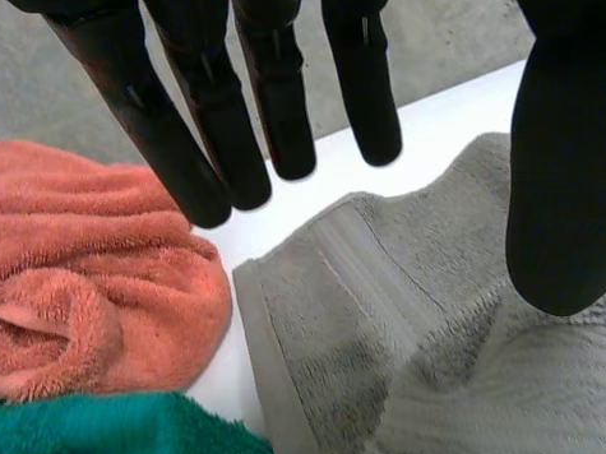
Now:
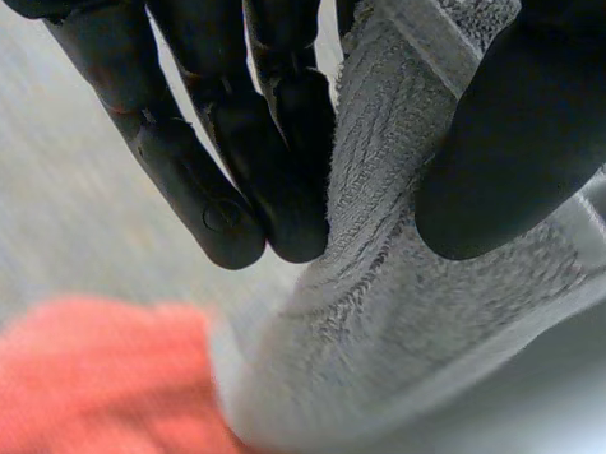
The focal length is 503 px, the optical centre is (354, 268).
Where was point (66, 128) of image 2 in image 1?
out of view
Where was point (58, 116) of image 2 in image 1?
out of view
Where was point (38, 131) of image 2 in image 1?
out of view
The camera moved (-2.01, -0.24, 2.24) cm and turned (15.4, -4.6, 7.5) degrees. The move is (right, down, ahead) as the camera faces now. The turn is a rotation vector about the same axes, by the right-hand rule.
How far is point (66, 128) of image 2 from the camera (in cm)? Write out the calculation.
Match in image 1: out of view, so can't triangulate
Estimated depth ≈ 51.6 cm
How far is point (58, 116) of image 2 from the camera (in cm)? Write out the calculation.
Match in image 1: out of view, so can't triangulate
Estimated depth ≈ 51.7 cm
